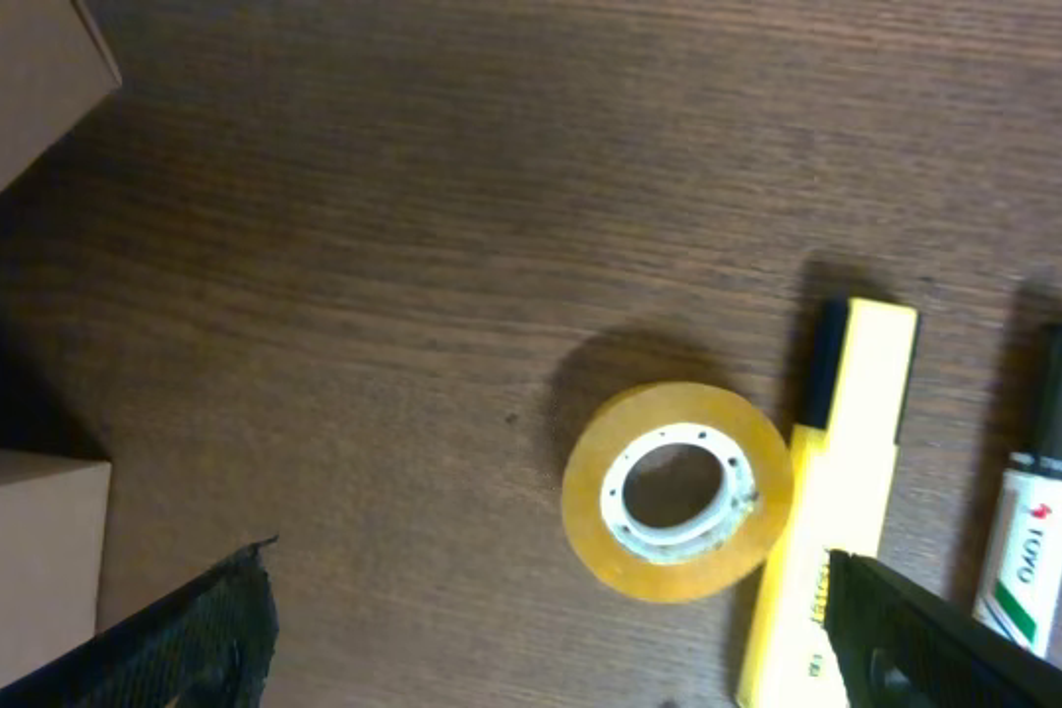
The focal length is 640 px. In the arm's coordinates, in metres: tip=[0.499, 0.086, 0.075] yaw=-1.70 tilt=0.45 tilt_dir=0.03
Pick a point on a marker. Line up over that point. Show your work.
Marker: pixel (1027, 549)
Where the gripper would land: (577, 494)
Error right in the image ~ 0.110 m
Error up in the image ~ -0.012 m
Image right, in the arm's axes = (cos(yaw), sin(yaw)) = (cos(-1.70), sin(-1.70)) = (-0.129, -0.992)
Image up, in the arm's axes = (-sin(yaw), cos(yaw)) = (0.992, -0.129)
Move = error right * image right + error up * image up = 0.110 * (-0.129, -0.992) + (-0.012) * (0.992, -0.129) = (-0.026, -0.108) m
Goal = tip + move = (0.499, 0.086) + (-0.026, -0.108) = (0.473, -0.022) m
Distance to move = sqrt((-0.026)**2 + (-0.108)**2) = 0.111 m
Lined up before moving (within 0.02 m)? 0.111 >= 0.02, so no
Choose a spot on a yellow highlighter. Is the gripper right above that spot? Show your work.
Yellow highlighter: pixel (844, 441)
Where the gripper would land: (577, 494)
Error right in the image ~ 0.066 m
Error up in the image ~ 0.015 m
Image right, in the arm's axes = (cos(yaw), sin(yaw)) = (cos(-1.70), sin(-1.70)) = (-0.129, -0.992)
Image up, in the arm's axes = (-sin(yaw), cos(yaw)) = (0.992, -0.129)
Move = error right * image right + error up * image up = 0.066 * (-0.129, -0.992) + 0.015 * (0.992, -0.129) = (0.006, -0.067) m
Goal = tip + move = (0.499, 0.086) + (0.006, -0.067) = (0.505, 0.019) m
Distance to move = sqrt(0.006**2 + (-0.067)**2) = 0.067 m
Lined up (within 0.02 m)? 0.067 >= 0.02, so no
